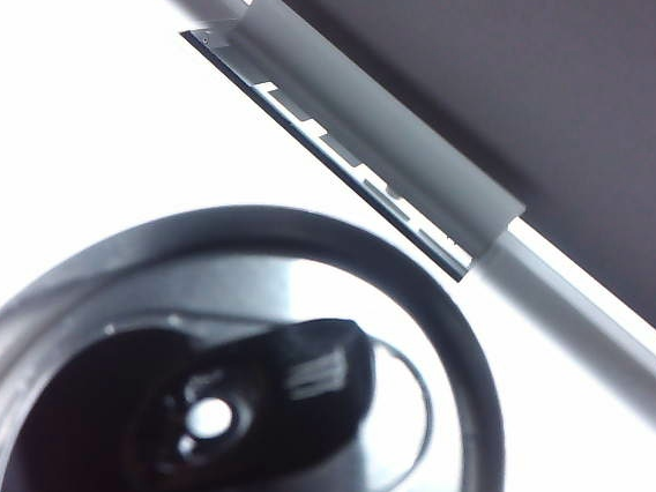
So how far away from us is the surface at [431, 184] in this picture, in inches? 20.6
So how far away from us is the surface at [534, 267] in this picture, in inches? 20.8
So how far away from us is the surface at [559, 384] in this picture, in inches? 16.8
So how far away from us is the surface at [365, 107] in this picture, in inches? 21.0
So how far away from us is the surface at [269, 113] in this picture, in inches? 19.8
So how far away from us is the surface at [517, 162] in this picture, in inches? 19.5
